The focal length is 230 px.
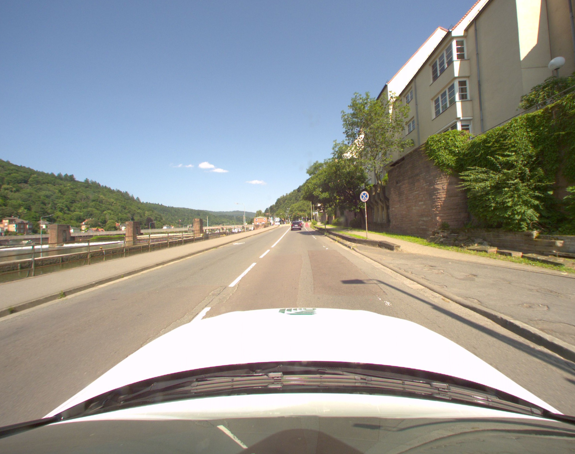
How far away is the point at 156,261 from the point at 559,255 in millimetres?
14604

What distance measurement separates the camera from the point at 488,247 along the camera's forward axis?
8046 millimetres

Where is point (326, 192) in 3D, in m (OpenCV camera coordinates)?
(3.82, -3.30, 22.41)

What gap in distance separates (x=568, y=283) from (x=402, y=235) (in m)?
10.8

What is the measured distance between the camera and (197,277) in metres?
6.97

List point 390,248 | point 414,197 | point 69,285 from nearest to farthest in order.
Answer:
1. point 69,285
2. point 390,248
3. point 414,197

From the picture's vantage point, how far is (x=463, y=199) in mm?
11409

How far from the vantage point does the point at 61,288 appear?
6506 mm

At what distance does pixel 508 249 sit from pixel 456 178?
474cm

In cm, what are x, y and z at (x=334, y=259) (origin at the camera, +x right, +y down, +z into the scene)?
(185, 126, 901)

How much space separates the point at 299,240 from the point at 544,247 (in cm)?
1416

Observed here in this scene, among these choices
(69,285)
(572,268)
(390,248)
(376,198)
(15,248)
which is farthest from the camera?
(376,198)

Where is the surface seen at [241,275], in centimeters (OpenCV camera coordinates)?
(-131, 139, 674)

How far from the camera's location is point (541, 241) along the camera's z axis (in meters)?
6.94

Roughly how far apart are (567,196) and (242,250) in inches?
518

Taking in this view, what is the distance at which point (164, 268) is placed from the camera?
926 cm

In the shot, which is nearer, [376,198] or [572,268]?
[572,268]

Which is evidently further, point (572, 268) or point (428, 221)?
point (428, 221)

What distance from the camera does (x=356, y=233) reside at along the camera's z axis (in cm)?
1957

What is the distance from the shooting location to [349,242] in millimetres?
14435

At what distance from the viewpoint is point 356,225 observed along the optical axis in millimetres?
28941

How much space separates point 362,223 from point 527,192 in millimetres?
19699
